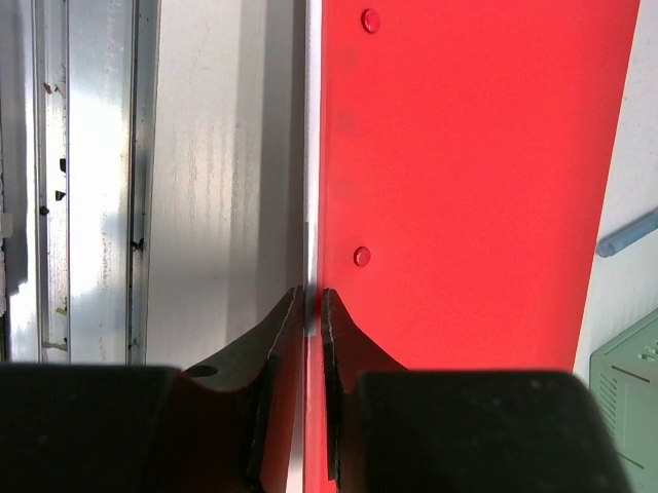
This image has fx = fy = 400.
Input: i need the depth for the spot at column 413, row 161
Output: 0.168 metres or so.
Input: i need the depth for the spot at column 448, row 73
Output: 0.172 metres or so.
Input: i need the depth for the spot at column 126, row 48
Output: 0.135 metres or so.
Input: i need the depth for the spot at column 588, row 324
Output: 0.300 metres or so.
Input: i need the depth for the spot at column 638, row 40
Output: 0.261 metres or so.
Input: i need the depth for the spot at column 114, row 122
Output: 0.137 metres or so.
